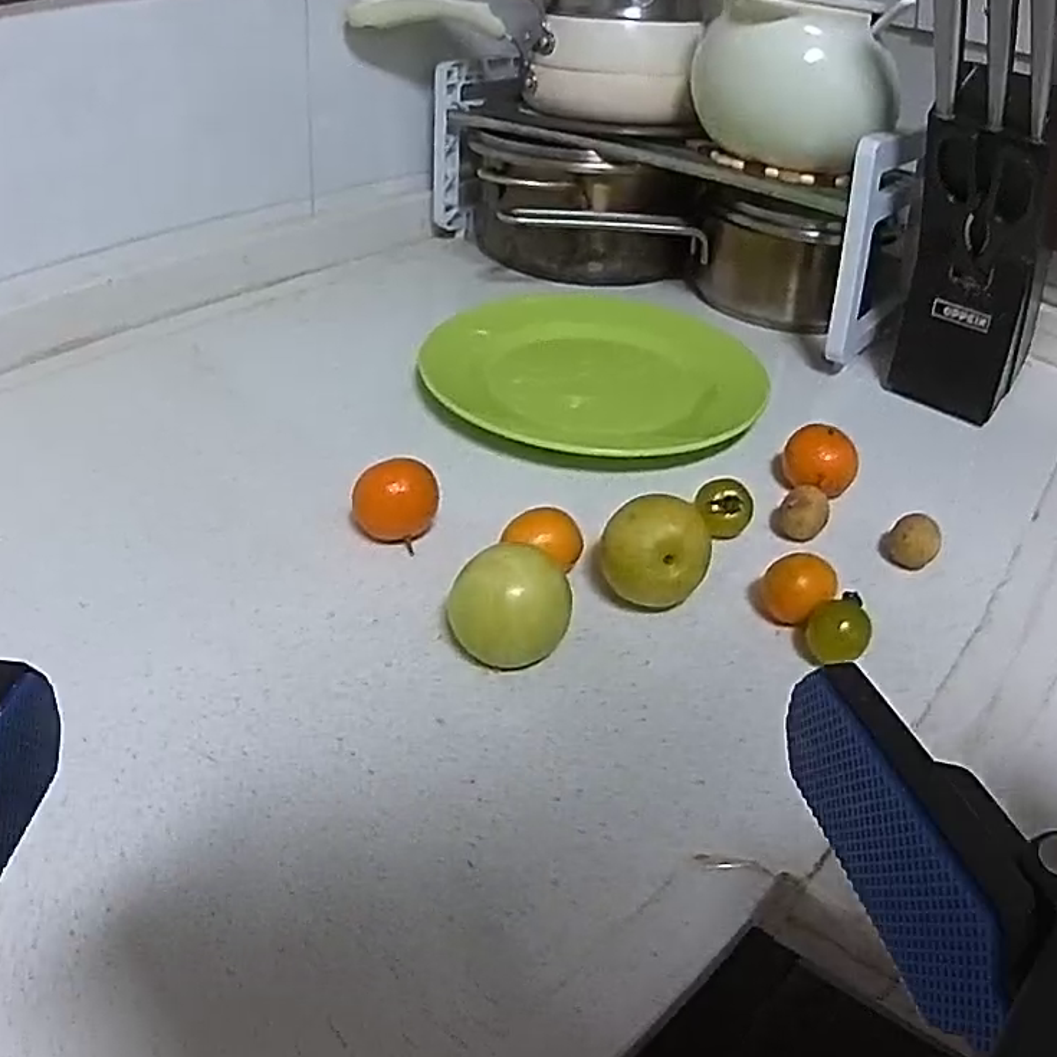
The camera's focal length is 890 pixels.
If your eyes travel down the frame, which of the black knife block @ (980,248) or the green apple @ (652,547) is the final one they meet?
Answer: The green apple
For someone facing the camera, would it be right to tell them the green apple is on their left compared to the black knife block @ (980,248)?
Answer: No
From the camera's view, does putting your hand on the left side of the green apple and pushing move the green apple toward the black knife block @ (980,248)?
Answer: Yes
